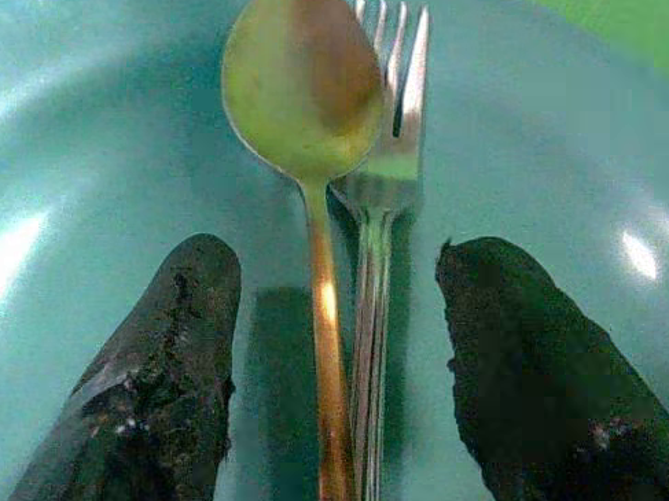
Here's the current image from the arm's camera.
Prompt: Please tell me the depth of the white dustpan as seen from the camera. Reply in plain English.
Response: I can't see the white dustpan here.

